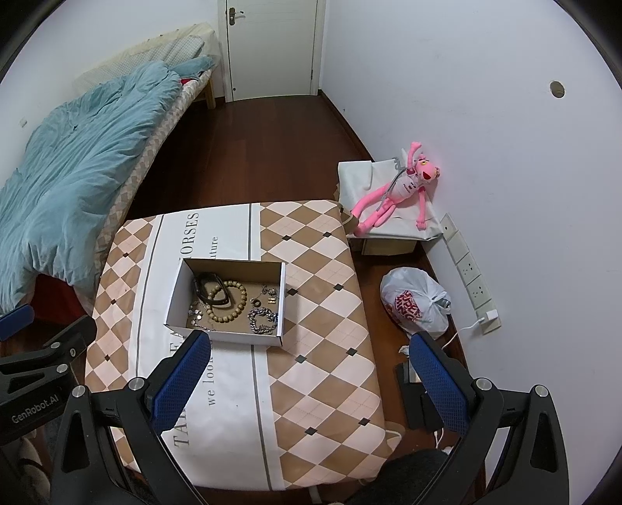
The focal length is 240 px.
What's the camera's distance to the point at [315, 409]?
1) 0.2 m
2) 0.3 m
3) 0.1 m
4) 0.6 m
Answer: 2)
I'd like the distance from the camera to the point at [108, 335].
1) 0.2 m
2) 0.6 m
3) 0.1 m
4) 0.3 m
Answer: 4)
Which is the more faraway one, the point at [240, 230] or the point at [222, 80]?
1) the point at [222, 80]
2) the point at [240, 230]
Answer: 1)
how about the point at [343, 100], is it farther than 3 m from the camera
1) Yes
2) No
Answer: 2)
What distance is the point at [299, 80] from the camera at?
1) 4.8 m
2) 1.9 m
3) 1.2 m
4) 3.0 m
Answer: 2)
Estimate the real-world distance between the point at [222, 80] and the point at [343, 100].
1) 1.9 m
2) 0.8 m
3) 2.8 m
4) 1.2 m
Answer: 4)
